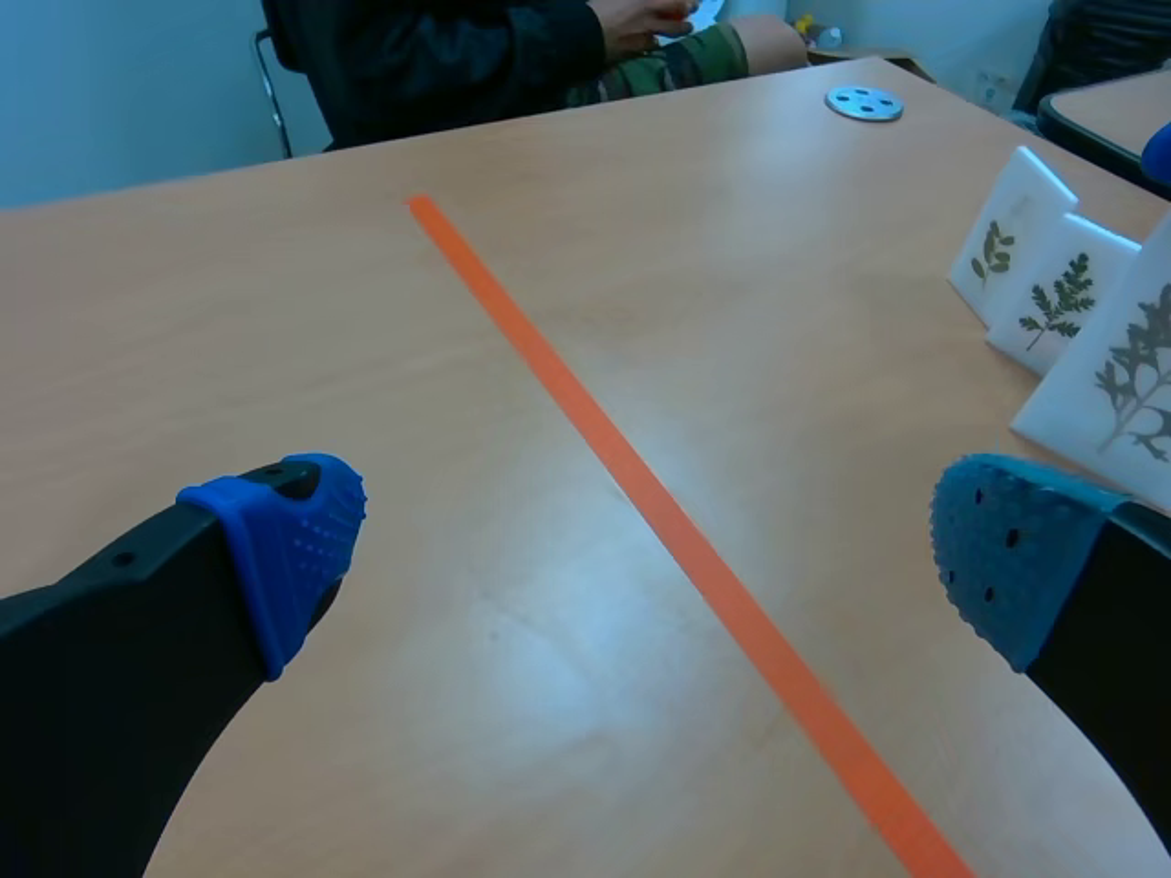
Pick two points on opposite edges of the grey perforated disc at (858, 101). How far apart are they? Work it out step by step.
Actual size: about 7.1 cm
Edge pixels: (826, 96), (903, 109)
Apparent size = sqrt((903 - 826)^2 + (109 - 96)^2) = 78 px
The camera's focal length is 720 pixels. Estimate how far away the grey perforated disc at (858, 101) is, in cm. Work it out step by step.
Depth = focal length * actual size / apparent size = 720 * 7.1 / 78 = 65.5 cm
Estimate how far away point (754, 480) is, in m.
0.364
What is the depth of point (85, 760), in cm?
6.7
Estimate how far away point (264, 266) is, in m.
0.455
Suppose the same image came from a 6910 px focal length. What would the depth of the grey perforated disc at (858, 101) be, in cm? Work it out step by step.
Depth = focal length * actual size / apparent size = 6910 * 7.1 / 78 = 629.0 cm
